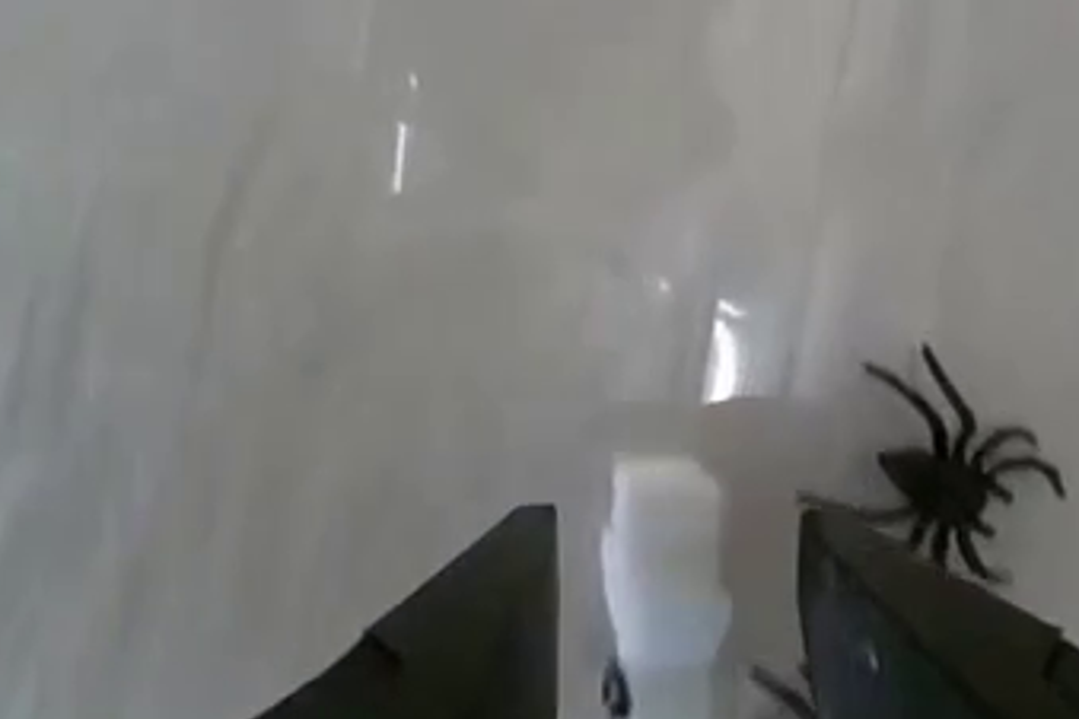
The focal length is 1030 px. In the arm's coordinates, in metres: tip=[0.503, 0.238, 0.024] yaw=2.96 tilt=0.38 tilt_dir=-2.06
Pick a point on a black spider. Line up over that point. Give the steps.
Black spider: at (950, 475)
Where the gripper would land: (652, 528)
Gap right in the image ≈ 0.040 m
Gap up in the image ≈ 0.006 m
Image right, in the arm's axes = (cos(yaw), sin(yaw)) = (cos(2.96), sin(2.96)) = (-0.984, 0.181)
Image up, in the arm's axes = (-sin(yaw), cos(yaw)) = (-0.181, -0.984)
Move = gap right · image right + gap up · image up = 0.040 · (-0.984, 0.181) + 0.006 · (-0.181, -0.984) = (-0.040, 0.001) m
New position = tip + move = (0.503, 0.238) + (-0.040, 0.001) = (0.463, 0.239) m
Length of the move = √((-0.040)² + 0.001²) = 0.040 m
Lined up before the move (within 0.02 m)? 0.040 ≥ 0.02, so no
